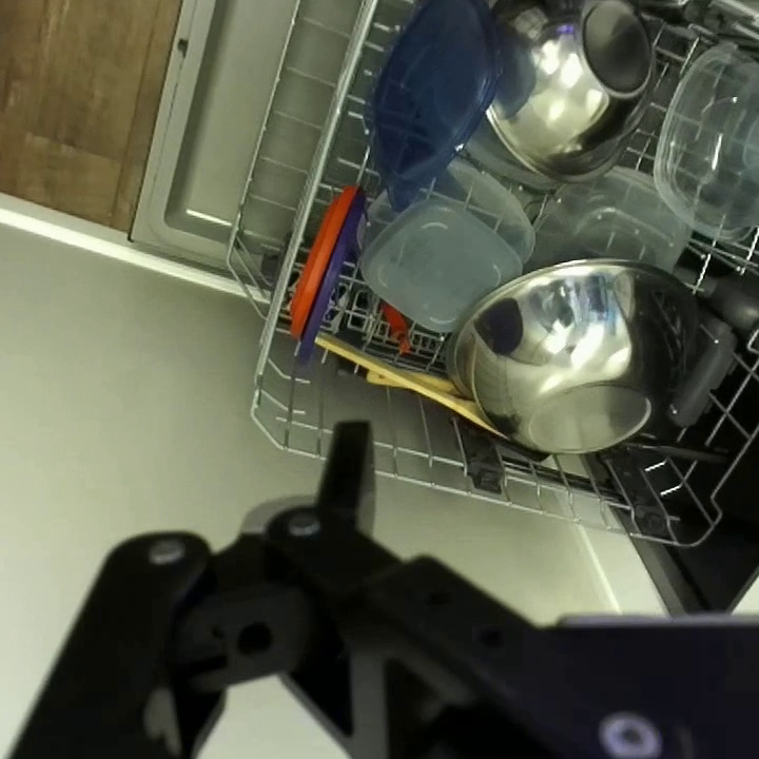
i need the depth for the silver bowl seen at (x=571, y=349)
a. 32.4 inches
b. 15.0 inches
a.
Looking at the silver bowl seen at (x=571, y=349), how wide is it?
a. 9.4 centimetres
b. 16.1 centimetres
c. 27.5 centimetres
c.
